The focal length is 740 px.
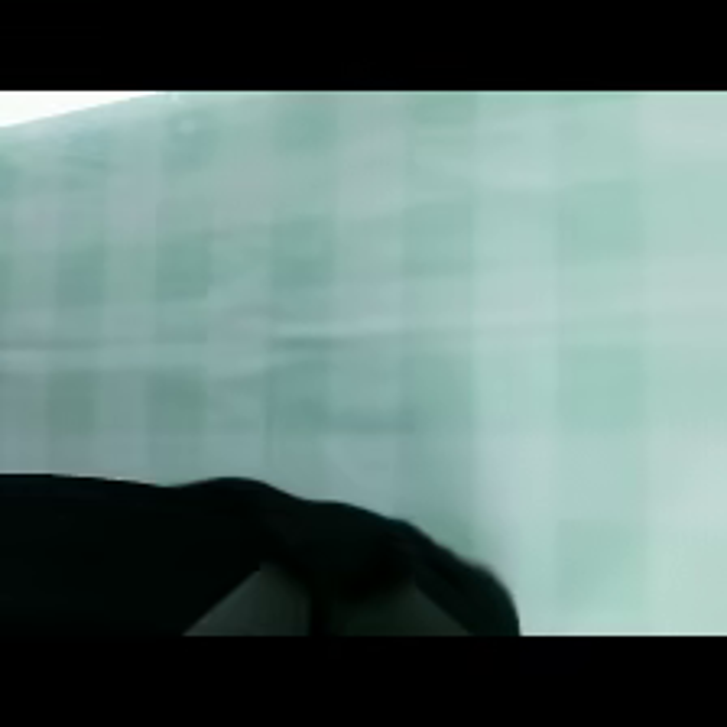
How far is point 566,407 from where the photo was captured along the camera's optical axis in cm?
36.6

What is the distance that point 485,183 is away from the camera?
396mm

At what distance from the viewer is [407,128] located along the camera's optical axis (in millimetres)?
419

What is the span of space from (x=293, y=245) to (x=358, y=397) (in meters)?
0.100

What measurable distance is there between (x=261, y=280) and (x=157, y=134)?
0.426 feet

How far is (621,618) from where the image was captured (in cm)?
34.3

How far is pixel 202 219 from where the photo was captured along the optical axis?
460 mm

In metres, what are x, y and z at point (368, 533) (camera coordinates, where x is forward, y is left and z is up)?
(0.395, -0.028, -0.069)

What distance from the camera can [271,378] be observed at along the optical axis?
0.432 metres

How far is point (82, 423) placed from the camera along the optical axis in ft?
1.564

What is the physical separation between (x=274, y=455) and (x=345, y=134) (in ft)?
0.628

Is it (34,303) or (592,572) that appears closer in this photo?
(592,572)

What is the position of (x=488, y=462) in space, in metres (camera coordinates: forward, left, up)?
(0.377, -0.088, -0.030)

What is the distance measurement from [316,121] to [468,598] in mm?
285

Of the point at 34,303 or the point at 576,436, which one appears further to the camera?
the point at 34,303

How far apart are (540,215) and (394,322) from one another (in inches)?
3.64

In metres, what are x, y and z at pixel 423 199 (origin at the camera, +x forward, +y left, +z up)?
(0.408, -0.059, 0.112)

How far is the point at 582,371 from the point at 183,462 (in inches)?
9.08

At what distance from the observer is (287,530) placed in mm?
412

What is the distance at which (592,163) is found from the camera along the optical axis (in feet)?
1.236
